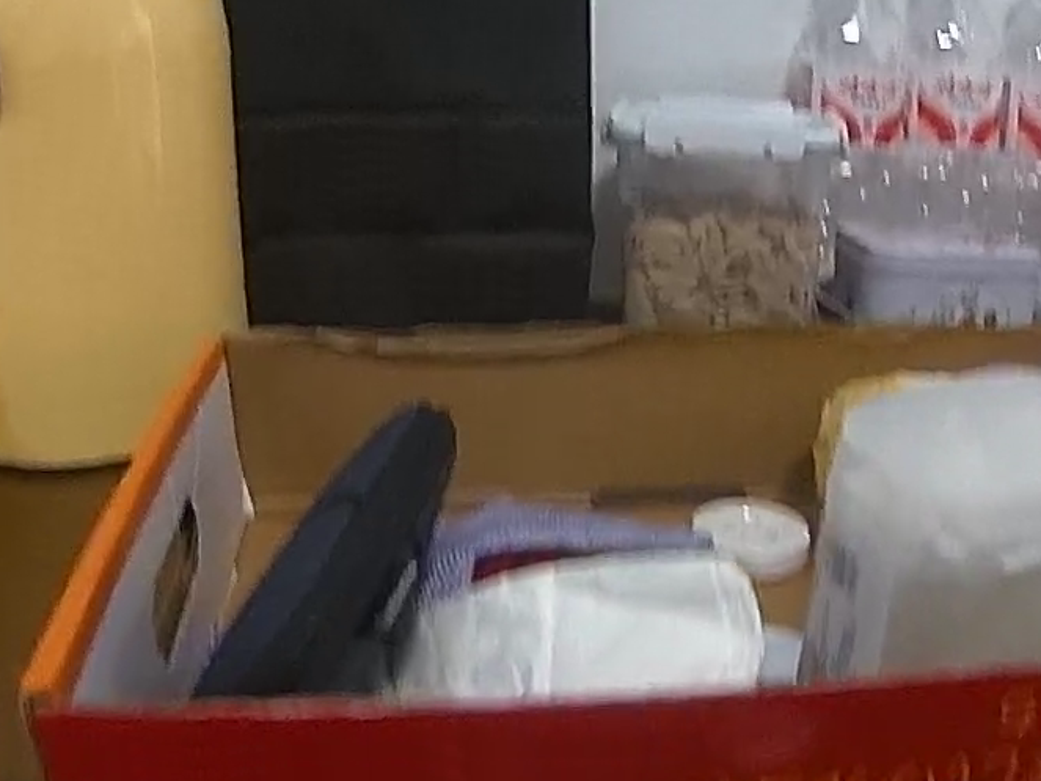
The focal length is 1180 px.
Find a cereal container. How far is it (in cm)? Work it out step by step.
Location: (721, 184)
Opposite edges: (627, 212), (823, 212)
Size in pixels = 823 − 627 = 196 px
Real size ≈ 9.9 cm
Distance = focal length × real size / size in pixels = 1180 × 9.9 / 196 = 59.6 cm
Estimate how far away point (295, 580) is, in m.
0.250
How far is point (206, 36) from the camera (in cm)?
44.2
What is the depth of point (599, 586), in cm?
25.5
